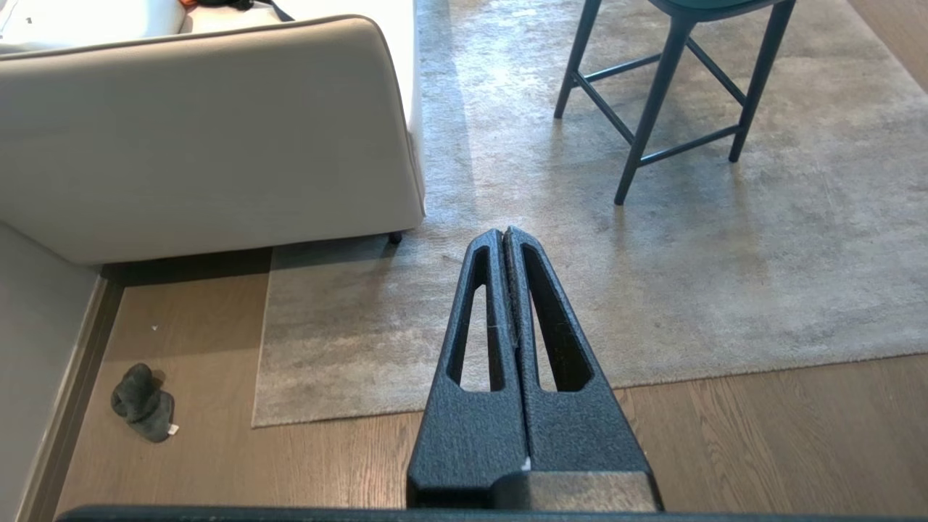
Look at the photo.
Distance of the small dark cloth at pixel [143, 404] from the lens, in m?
1.045 metres
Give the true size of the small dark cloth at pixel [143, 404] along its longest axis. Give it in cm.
14.4 centimetres
